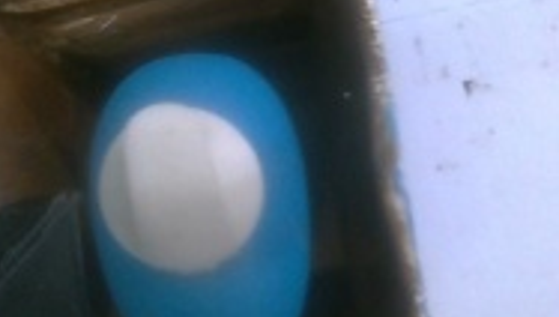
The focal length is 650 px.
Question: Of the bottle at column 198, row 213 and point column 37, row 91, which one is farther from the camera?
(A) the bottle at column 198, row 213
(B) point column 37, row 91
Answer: (B)

